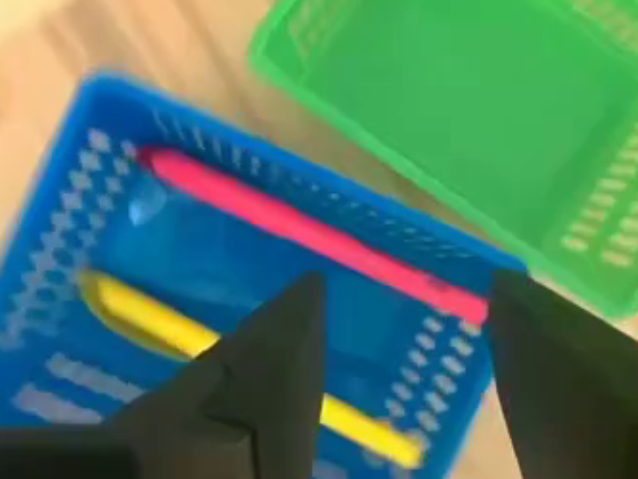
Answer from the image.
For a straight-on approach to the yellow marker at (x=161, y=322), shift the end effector 0.081 meters to the left and 0.067 meters down.
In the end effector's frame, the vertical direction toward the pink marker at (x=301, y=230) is down.
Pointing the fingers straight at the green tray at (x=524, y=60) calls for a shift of 0.058 meters to the right and 0.015 meters up.
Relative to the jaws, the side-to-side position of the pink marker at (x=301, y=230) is 0.030 meters to the left.
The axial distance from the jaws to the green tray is 0.163 meters.
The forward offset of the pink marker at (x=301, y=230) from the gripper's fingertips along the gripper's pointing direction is 0.100 meters.
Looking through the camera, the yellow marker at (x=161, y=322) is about 0.221 meters away.
